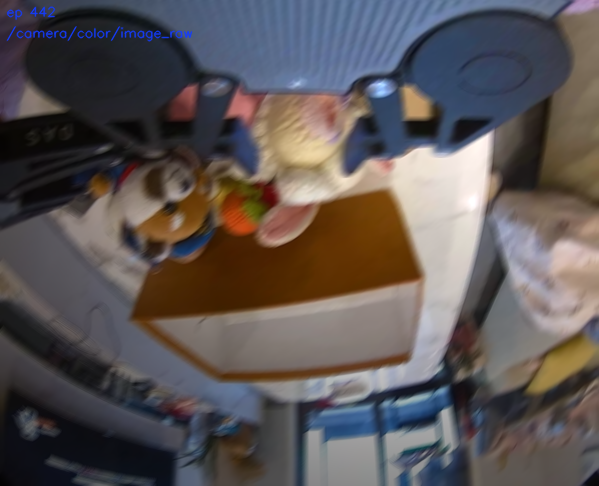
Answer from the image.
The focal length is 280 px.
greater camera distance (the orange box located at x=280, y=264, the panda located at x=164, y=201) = orange box
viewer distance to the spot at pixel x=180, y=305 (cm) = 25.7
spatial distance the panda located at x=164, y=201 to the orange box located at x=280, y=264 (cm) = 12.8
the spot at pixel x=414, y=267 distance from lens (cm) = 21.8
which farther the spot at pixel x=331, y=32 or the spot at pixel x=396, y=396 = spot at pixel x=396, y=396
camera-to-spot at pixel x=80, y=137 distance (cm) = 9.6
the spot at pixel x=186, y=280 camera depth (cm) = 27.8
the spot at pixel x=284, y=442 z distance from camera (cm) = 225.0
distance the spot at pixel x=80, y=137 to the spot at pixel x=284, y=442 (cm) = 301.8
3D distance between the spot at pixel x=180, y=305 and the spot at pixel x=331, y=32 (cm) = 27.0
